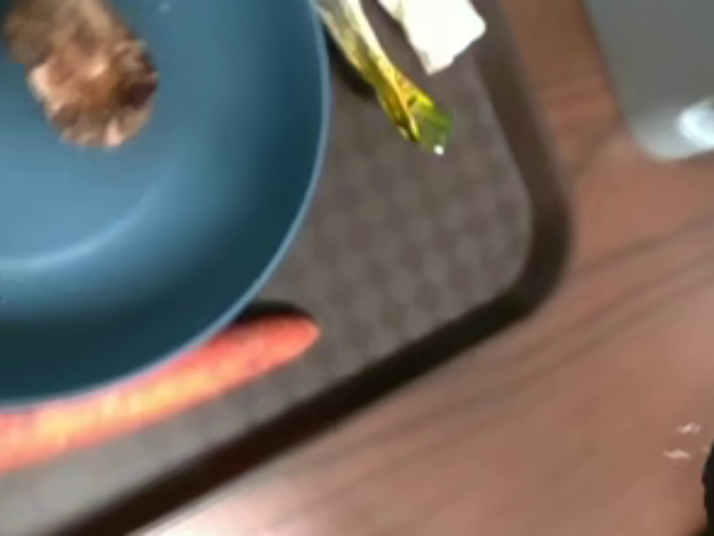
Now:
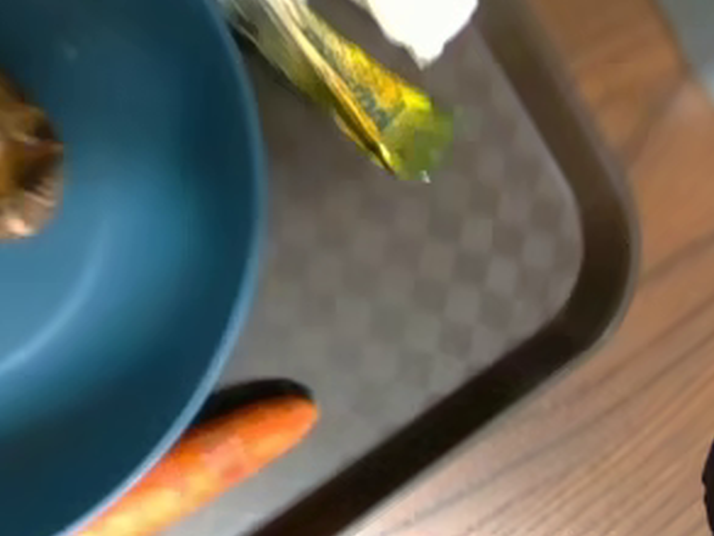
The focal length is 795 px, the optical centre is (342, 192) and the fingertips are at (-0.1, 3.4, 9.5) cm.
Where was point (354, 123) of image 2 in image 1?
[391, 99]
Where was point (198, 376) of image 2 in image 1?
[251, 280]
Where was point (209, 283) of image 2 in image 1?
[267, 204]
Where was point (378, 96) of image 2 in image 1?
[400, 87]
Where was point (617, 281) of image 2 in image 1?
[557, 269]
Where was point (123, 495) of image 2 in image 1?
[172, 365]
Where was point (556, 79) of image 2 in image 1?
[530, 102]
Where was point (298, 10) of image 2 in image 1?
[356, 8]
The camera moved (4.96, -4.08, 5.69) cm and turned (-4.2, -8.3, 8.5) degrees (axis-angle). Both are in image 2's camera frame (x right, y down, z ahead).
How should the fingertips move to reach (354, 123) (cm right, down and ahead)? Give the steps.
Match in image 1: (391, 99)
Lens distortion: small
With the camera's turn undone = (391, 99) rotated by (4.2, 8.3, -8.5) degrees = (490, 22)
Disparity in x = 490 - 354 = 136 px
Pixels from centre = 490 - 342 = 148 px
Depth = (focal length * move right - pixels from centre * move ahead) / disparity = (795 * 4.96 - 148 * 5.69) / 136 = (3943.2 - 842.12) / 136 = 3101.08 / 136 = 22.8 cm
Right of the camera = (x - centre x) * depth / focal length = (354 - 342) * 22.8 / 795 = 0.3 cm
Down from the camera = (y - centre y) * depth / focal length = (123 - 192) * 22.8 / 795 = -2.0 cm
From the fingertips = (right, down, depth) - fingertips = (0.3, -2.0, 22.8) - (-0.1, 3.4, 9.5) = (0.4, -5.4, 13.3) cm
Between the fingers? no
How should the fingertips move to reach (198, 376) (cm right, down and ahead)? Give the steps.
Match in image 1: (251, 280)
Lens distortion: small
With the camera's turn undone = (251, 280) rotated by (4.2, 8.3, -8.5) degrees = (376, 225)
Disparity in x = 376 - 198 = 178 px
Pixels from centre = 376 - 342 = 34 px
Depth = (focal length * move right - pixels from centre * move ahead) / disparity = (795 * 4.96 - 34 * 5.69) / 178 = (3943.2 - 193.46) / 178 = 3749.74 / 178 = 21.1 cm
Right of the camera = (x - centre x) * depth / focal length = (198 - 342) * 21.1 / 795 = -3.8 cm
Down from the camera = (y - centre y) * depth / focal length = (376 - 192) * 21.1 / 795 = 4.9 cm
From the fingertips = (right, down, depth) - fingertips = (-3.8, 4.9, 21.1) - (-0.1, 3.4, 9.5) = (-3.7, 1.5, 11.6) cm
Between the fingers? no
